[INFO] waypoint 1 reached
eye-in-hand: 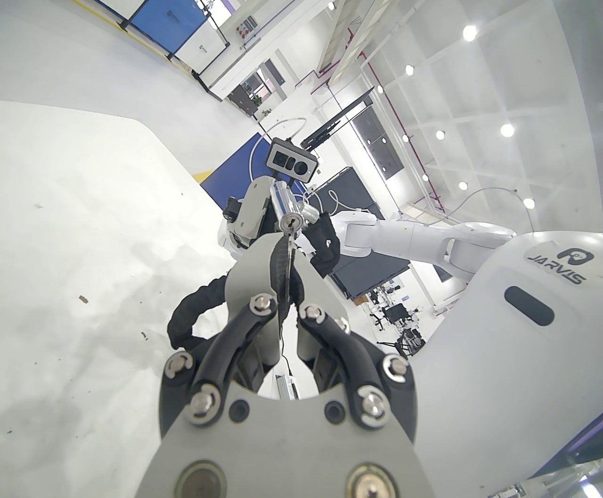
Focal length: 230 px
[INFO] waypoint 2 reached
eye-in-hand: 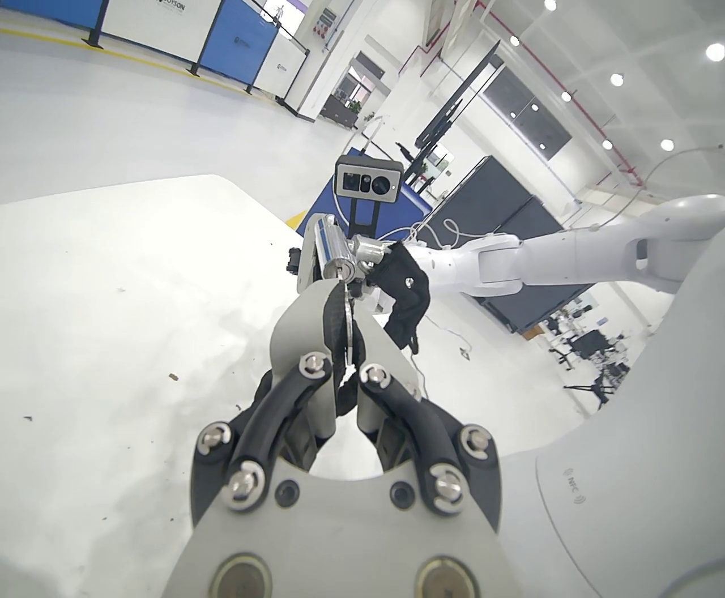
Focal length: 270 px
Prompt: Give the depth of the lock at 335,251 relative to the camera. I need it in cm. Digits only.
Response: 15.6

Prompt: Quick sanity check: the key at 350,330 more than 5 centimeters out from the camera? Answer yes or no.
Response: yes

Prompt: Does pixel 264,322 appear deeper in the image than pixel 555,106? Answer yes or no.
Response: no

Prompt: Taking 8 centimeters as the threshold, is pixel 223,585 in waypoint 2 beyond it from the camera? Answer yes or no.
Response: no

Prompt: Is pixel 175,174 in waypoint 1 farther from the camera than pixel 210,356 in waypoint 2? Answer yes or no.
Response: yes

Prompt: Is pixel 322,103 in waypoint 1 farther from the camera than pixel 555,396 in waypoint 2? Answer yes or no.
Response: yes

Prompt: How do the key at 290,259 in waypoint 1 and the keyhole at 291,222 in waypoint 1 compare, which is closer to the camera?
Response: key

